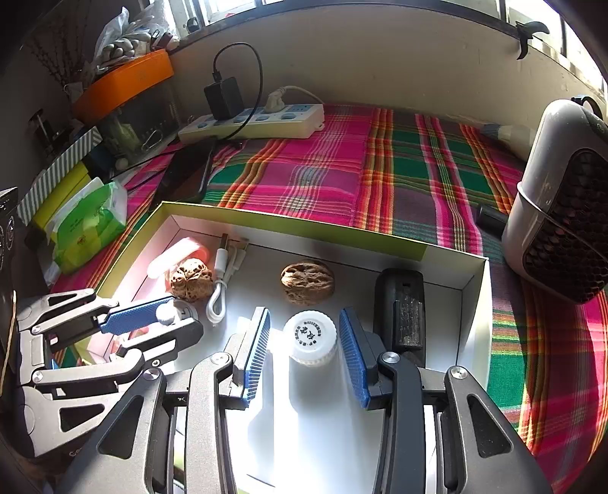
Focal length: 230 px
Which one is farther, camera-wise: the spot at [184, 249] or the spot at [394, 305]? Answer in a sentence.
Answer: It's the spot at [184, 249].
Which one is farther, camera-wise: the spot at [148, 303] or the spot at [384, 214]? Answer in a sentence.
Answer: It's the spot at [384, 214].
Which one is farther, camera-wise: the spot at [136, 106] or the spot at [217, 342]? Answer in a sentence.
Answer: It's the spot at [136, 106].
What's the depth of the spot at [301, 80] in this frame, in centimetres? Tell me briefly.
Answer: 33.4 cm from the camera.
Please determine how far apart the spot at [217, 342] and the spot at [148, 303] are. Report lengths in centimetres. Tell me briefly.
Answer: approx 5.3 cm
